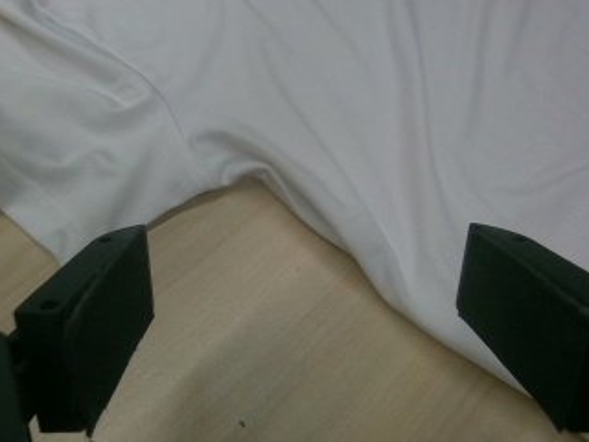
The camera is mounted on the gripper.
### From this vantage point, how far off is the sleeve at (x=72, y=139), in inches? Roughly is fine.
It's roughly 7 inches from the lens.

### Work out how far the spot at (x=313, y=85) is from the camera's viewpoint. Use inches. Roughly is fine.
Its depth is about 9 inches.

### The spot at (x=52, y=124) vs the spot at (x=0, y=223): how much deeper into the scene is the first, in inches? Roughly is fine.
The spot at (x=52, y=124) is farther by 1 inch.

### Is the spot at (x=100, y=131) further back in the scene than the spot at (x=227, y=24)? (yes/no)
no

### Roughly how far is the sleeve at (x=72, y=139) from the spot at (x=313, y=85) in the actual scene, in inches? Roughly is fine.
I get 5 inches.

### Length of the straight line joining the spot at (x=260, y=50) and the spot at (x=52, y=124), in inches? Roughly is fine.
That's roughly 5 inches.

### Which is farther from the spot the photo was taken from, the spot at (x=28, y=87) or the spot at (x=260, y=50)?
The spot at (x=260, y=50), it's more distant.

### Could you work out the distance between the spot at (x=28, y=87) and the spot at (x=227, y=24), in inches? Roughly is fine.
roughly 5 inches

